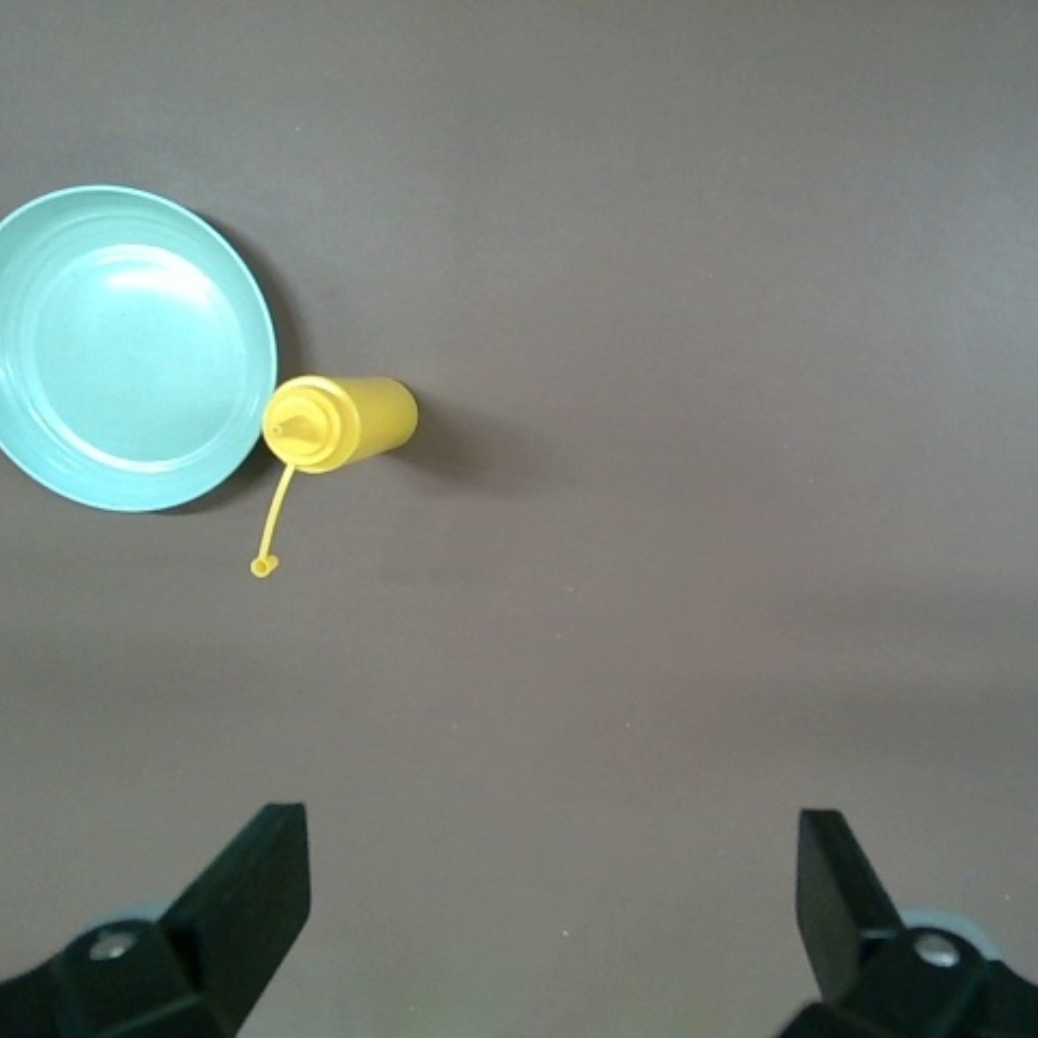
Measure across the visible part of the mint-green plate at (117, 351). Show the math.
True span ≈ 19.8 cm
Edge pixels: (66, 496), (161, 199)
Apparent span = √((161 - 66)² + (496 - 199)²) = 312 px
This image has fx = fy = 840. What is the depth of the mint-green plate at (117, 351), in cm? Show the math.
Distance = focal length · true span / apparent span = 840 · 19.8 / 312 = 53.3 cm
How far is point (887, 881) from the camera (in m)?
0.61
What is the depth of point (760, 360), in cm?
54.0
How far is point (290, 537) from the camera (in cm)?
56.2
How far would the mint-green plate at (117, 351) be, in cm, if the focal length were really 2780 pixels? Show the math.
Distance = focal length · true span / apparent span = 2780 · 19.8 / 312 = 176.4 cm
